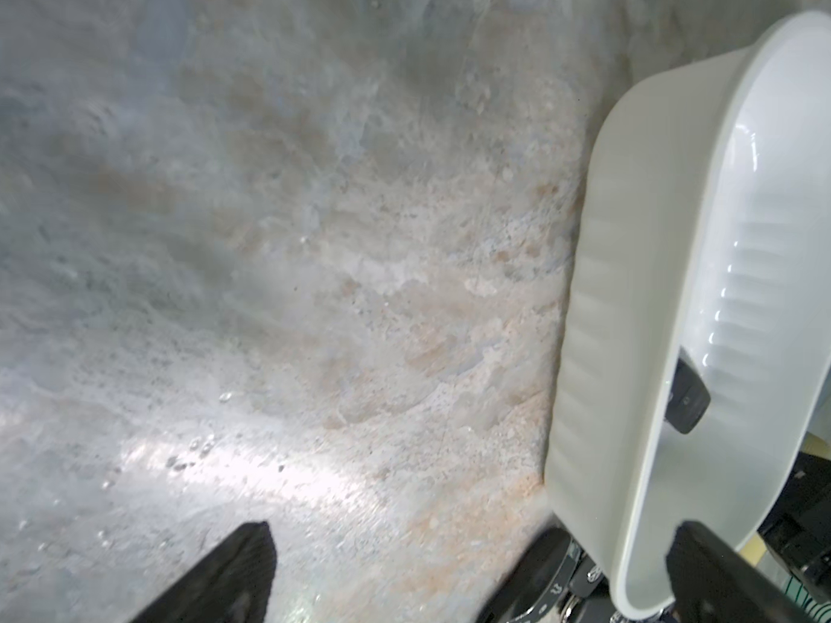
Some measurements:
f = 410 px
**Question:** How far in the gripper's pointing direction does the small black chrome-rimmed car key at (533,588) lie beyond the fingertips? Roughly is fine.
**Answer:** About 8 cm along the axis.

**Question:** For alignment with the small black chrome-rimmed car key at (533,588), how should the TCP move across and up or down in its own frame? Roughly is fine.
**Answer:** Shift 4 cm to the right and 15 cm down.

